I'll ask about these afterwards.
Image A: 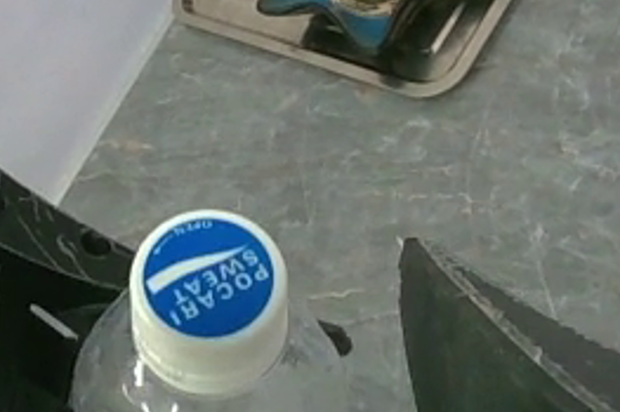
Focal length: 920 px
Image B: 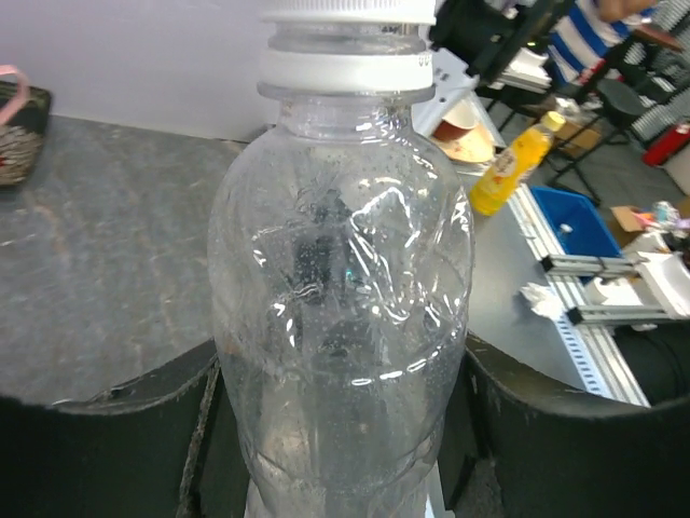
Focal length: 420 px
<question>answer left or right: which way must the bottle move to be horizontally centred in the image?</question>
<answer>left</answer>
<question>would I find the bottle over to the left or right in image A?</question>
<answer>left</answer>
